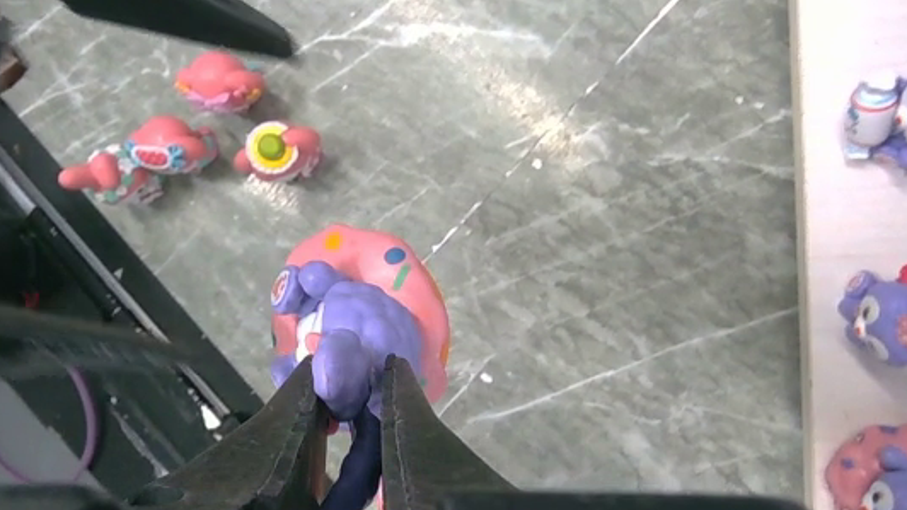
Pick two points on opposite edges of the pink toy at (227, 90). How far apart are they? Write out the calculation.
Actual size ≈ 4.4 cm
Edge pixels: (196, 59), (245, 108)
Size in pixels = √((245 - 196)² + (108 - 59)²) = 69 px
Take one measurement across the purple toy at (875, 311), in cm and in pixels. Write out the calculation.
Actual size ≈ 3.6 cm
Edge pixels: (875, 275), (875, 355)
Size in pixels = 355 - 275 = 80 px
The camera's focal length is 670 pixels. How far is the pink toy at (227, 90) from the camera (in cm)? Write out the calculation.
Depth = focal length × actual size / size in pixels = 670 × 4.4 / 69 = 42.7 cm
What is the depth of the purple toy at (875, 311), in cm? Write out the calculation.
Depth = focal length × actual size / size in pixels = 670 × 3.6 / 80 = 30.1 cm
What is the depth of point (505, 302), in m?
0.439
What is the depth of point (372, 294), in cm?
16.3
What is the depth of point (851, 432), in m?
0.326
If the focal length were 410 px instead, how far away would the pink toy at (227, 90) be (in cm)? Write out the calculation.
Depth = focal length × actual size / size in pixels = 410 × 4.4 / 69 = 26.1 cm
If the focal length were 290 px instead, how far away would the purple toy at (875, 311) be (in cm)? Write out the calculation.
Depth = focal length × actual size / size in pixels = 290 × 3.6 / 80 = 13.1 cm
